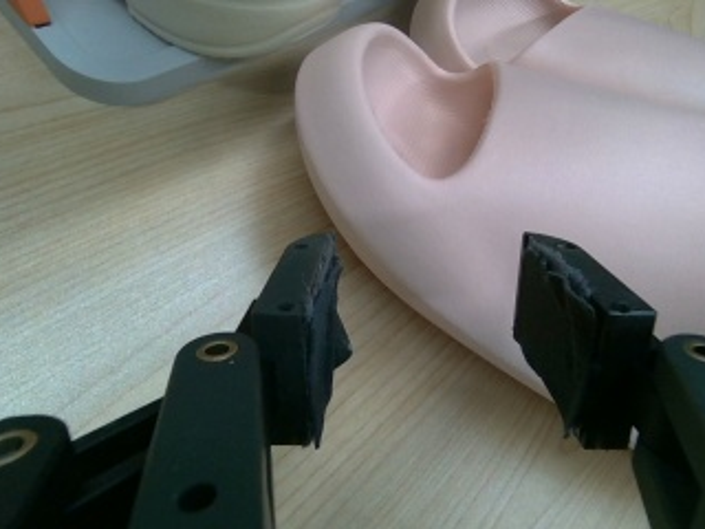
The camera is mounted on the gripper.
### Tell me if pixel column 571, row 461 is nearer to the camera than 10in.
Yes

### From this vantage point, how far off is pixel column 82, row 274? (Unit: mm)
152mm

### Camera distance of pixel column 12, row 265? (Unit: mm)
146mm

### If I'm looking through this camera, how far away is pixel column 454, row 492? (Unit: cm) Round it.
17cm

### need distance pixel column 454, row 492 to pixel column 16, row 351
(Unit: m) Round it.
0.14m

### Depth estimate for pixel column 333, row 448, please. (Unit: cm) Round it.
16cm

